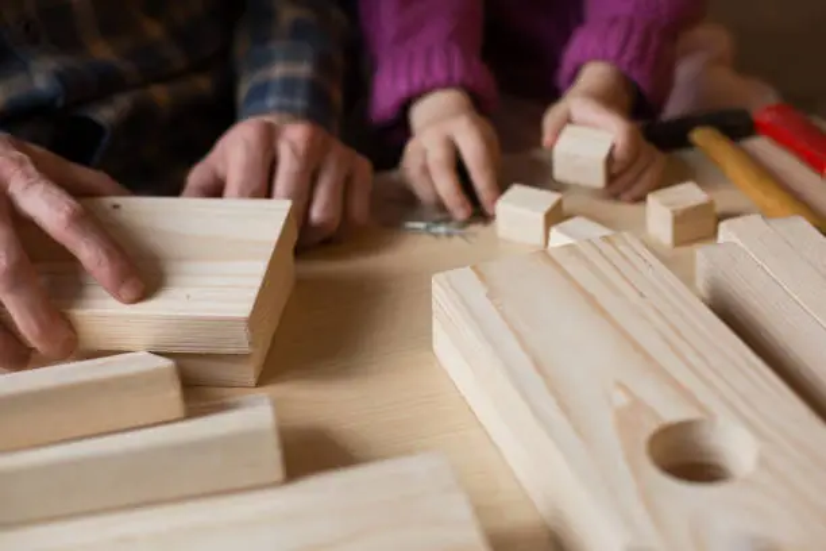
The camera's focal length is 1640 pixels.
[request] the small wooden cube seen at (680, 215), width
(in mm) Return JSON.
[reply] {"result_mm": 35}
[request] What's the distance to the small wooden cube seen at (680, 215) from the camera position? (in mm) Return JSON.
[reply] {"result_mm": 940}
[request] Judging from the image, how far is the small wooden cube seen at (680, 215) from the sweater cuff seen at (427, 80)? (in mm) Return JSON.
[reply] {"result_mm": 226}
